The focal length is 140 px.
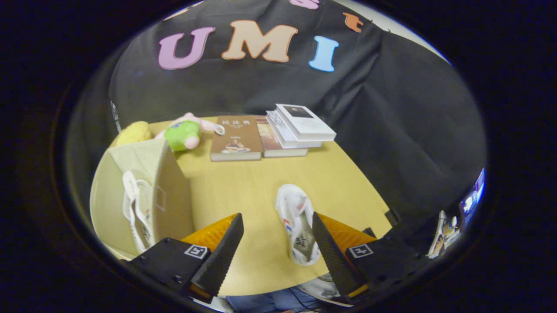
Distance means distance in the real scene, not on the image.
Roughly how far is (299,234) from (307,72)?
35.52 inches

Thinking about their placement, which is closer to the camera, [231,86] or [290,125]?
[290,125]

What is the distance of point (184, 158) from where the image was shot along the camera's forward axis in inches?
15.69

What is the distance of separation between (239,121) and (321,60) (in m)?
0.67

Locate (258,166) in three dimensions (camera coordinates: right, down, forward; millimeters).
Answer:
(-74, 17, 452)

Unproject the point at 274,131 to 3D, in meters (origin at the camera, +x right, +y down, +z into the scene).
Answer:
(-0.029, -0.145, 0.566)

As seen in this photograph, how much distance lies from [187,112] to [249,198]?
69.9 centimetres

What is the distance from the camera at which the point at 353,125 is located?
103.9 cm

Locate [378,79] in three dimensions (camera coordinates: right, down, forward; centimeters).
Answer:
(73.3, -71.7, 69.8)

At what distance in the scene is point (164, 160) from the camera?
0.19 meters

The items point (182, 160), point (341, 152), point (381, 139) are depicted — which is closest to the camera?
point (182, 160)

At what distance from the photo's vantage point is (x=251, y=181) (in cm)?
40.5

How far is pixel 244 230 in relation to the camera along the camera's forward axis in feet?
0.96

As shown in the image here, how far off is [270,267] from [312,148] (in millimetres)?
507

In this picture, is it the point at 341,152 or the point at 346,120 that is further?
the point at 346,120

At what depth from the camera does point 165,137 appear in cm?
33.3

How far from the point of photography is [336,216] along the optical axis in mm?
365

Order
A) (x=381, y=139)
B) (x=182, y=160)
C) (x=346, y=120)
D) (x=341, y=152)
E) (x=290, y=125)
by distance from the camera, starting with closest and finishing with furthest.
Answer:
(x=182, y=160), (x=290, y=125), (x=341, y=152), (x=381, y=139), (x=346, y=120)

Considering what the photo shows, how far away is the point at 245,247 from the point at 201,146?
404 millimetres

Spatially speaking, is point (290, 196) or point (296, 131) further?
point (296, 131)

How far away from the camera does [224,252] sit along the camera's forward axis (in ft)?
0.25

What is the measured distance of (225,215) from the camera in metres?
0.31

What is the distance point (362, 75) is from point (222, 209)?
4.029 feet
